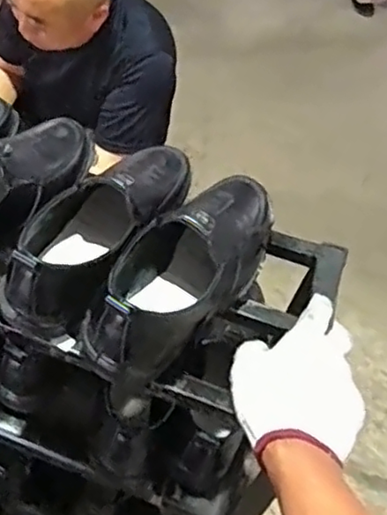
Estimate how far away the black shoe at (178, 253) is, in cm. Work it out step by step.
Edge pixels: (90, 361), (266, 191)
Real size parallel to the image plane ≈ 23.0 cm
Size in the image = √((266 - 90)² + (361 - 191)²) = 245 px
Focal length ≈ 620 px
Distance from the camera = focal length · real size / size in the image = 620 · 23.0 / 245 = 58.2 cm
